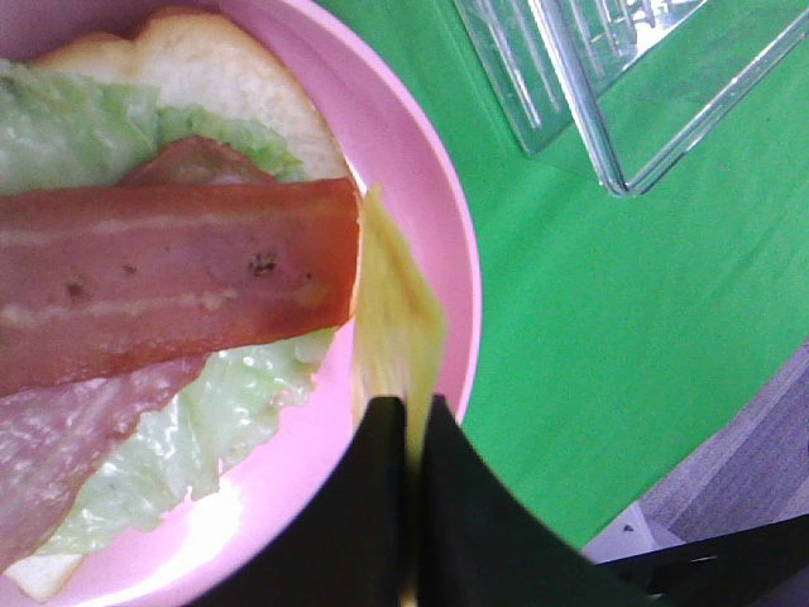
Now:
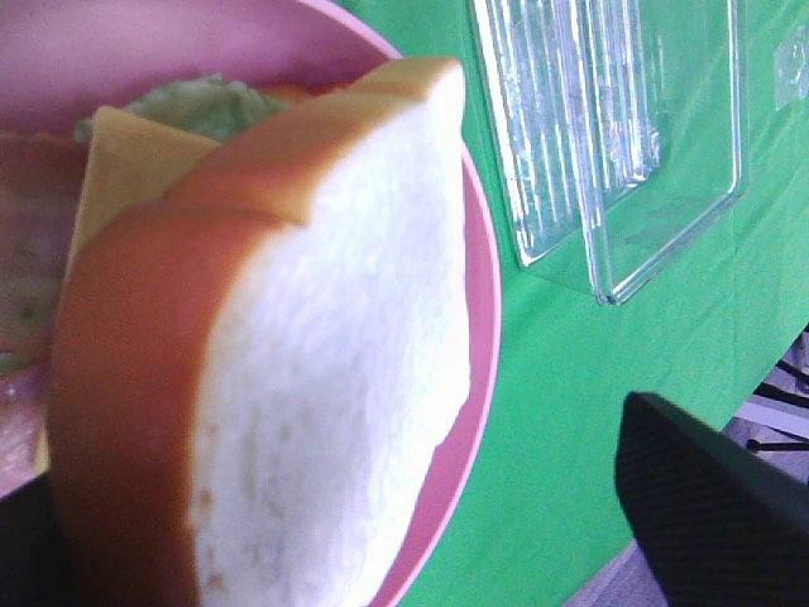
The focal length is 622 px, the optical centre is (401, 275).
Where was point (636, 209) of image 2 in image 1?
[696, 39]
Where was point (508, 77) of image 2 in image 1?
out of view
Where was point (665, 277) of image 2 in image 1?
[761, 111]
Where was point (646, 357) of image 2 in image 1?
[740, 215]
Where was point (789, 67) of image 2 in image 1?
out of view
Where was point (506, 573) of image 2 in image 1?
[568, 472]
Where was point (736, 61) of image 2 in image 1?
out of view
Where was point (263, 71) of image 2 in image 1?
[54, 25]
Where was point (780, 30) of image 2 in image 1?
out of view
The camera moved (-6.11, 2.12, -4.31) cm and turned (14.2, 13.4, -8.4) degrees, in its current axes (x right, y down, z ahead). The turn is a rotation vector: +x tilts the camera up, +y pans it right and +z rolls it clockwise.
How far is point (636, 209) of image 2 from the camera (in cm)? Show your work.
In image 1: (696, 39)
Lens distortion: small
Corrected for the turn = (696, 39) rotated by (-14.2, -13.4, 8.4) degrees = (539, 244)
Shift in x = 539 - 636 = -97 px
Pixels from centre = 539 - 401 = 138 px
Depth = (focal length × move right - pixels from centre × move ahead) / shift = (622 × (-6.11) - 138 × (-4.31)) / (-97) = (-3800.42 - (-594.78)) / (-97) = -3205.64 / (-97) = 33.0 cm
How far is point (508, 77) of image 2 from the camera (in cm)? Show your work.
In image 1: out of view, so can't triangulate
Depth ≈ 25.6 cm
